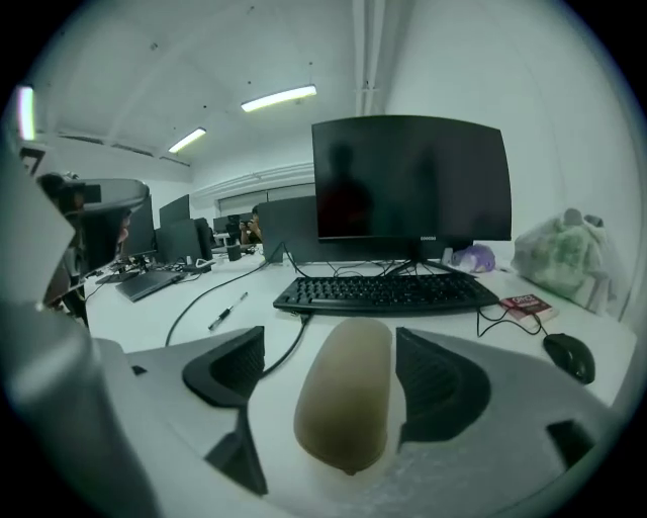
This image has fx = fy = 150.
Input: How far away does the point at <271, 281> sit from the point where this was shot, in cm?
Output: Around 45.8 cm.
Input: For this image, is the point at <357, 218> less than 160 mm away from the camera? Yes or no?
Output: no
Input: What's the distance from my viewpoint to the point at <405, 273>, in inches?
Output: I'd say 16.3 in.
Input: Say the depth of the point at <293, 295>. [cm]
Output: Somewhere near 31.1 cm.
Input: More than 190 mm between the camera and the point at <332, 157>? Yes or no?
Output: yes
